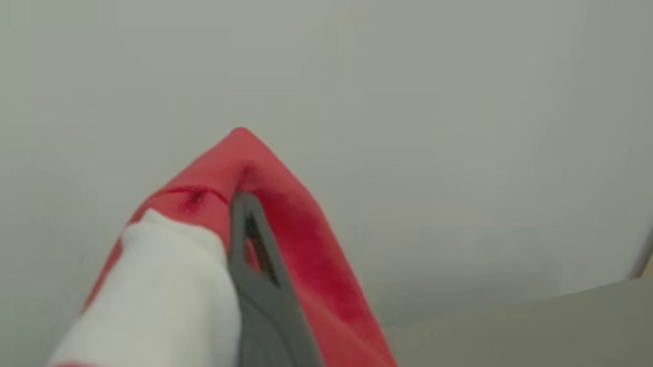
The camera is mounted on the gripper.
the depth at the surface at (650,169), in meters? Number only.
1.060
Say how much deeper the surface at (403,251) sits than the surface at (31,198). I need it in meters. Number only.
0.326
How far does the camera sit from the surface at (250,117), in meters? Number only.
0.592
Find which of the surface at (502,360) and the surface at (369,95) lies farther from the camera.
surface at (369,95)
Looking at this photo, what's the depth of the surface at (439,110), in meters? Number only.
0.727
